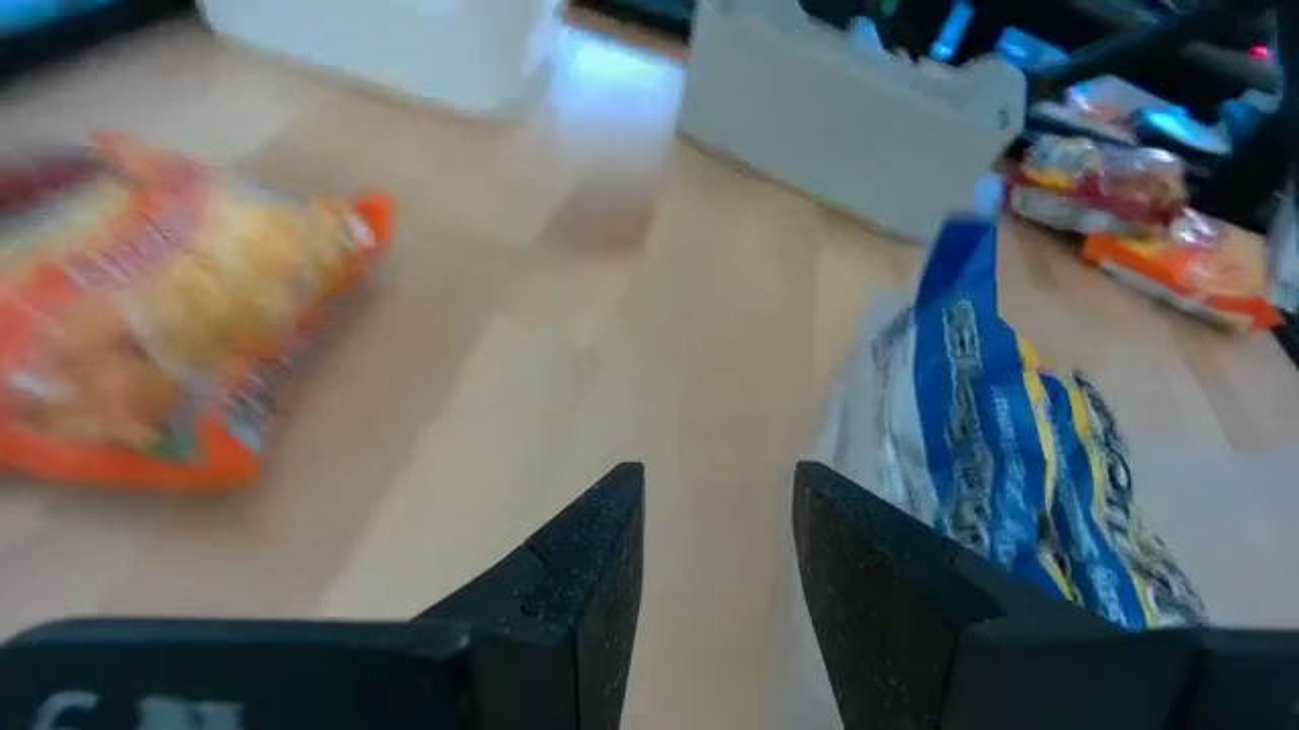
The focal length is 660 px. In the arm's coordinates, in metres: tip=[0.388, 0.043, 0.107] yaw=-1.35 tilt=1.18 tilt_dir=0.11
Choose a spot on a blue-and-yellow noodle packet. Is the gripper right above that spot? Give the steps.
Blue-and-yellow noodle packet: at (1003, 453)
Going straight down, the gripper lands at: (593, 722)
Offset right in the picture ~ 0.077 m
Offset up in the picture ~ 0.031 m
Picture right, in the arm's axes = (cos(yaw), sin(yaw)) = (cos(-1.35), sin(-1.35)) = (0.219, -0.976)
Picture up, in the arm's axes = (-sin(yaw), cos(yaw)) = (0.976, 0.219)
Move = offset right * picture right + offset up * picture up = 0.077 * (0.219, -0.976) + 0.031 * (0.976, 0.219) = (0.047, -0.068) m
Target = tip + move = (0.388, 0.043) + (0.047, -0.068) = (0.435, -0.025) m
Distance to move = sqrt(0.047**2 + (-0.068)**2) = 0.083 m
Lined up (within 0.02 m)? 0.083 >= 0.02, so no
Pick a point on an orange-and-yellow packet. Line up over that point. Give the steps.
Orange-and-yellow packet: at (177, 272)
Going straight down, the gripper lands at: (593, 722)
Offset right in the picture ~ -0.143 m
Offset up in the picture ~ 0.097 m
Picture right, in the arm's axes = (cos(yaw), sin(yaw)) = (cos(-1.35), sin(-1.35)) = (0.219, -0.976)
Picture up, in the arm's axes = (-sin(yaw), cos(yaw)) = (0.976, 0.219)
Move = offset right * picture right + offset up * picture up = -0.143 * (0.219, -0.976) + 0.097 * (0.976, 0.219) = (0.063, 0.161) m
Target = tip + move = (0.388, 0.043) + (0.063, 0.161) = (0.451, 0.204) m
Distance to move = sqrt(0.063**2 + 0.161**2) = 0.173 m
Lined up to begin with (within 0.02 m)? 0.173 >= 0.02, so no
